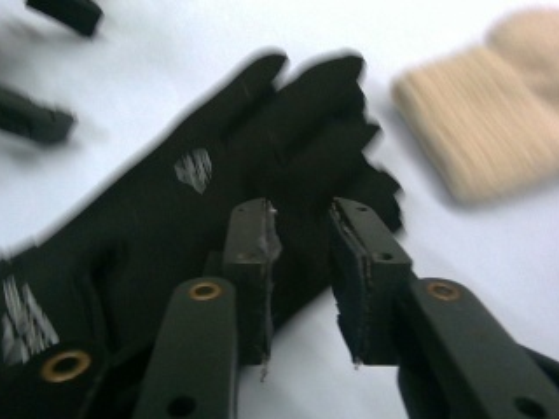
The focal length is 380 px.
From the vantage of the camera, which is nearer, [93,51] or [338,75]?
[338,75]

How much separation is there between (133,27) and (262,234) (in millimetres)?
221

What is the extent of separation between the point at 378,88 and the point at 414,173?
5.9 cm

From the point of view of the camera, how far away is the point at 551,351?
14.2cm

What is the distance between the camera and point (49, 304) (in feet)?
0.476

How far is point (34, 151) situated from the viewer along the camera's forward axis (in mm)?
195

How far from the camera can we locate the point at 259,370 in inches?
5.60

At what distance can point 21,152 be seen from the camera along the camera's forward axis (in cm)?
19.4

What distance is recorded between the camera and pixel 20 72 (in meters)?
0.224

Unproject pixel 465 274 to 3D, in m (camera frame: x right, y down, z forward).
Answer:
(0.075, 0.027, 0.156)

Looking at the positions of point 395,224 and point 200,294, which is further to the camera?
point 395,224

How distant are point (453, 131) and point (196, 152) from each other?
119 mm

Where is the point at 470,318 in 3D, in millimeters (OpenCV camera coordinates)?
(32, 18, 64)

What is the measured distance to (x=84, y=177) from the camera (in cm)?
18.7

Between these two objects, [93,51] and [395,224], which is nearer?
[395,224]

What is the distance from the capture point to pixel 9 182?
0.609 feet

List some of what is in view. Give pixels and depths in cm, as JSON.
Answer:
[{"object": "black gloves", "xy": [159, 227], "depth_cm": 16.7}]

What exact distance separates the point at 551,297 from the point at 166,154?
0.584ft
